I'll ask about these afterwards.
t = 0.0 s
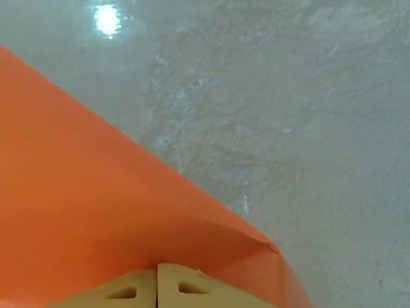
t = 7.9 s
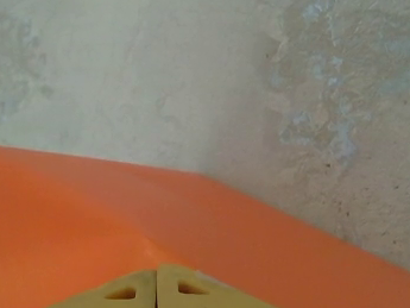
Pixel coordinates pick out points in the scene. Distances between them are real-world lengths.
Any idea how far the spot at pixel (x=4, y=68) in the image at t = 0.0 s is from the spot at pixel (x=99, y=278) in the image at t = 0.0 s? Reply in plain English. Approximately 4.7 cm.
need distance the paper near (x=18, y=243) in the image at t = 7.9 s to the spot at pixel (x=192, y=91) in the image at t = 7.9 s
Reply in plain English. The distance is about 17.7 cm.
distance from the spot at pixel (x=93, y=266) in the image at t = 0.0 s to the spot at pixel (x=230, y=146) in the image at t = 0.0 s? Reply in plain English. Approximately 17.6 cm.
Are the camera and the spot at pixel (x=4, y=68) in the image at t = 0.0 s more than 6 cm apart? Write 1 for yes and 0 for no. 1
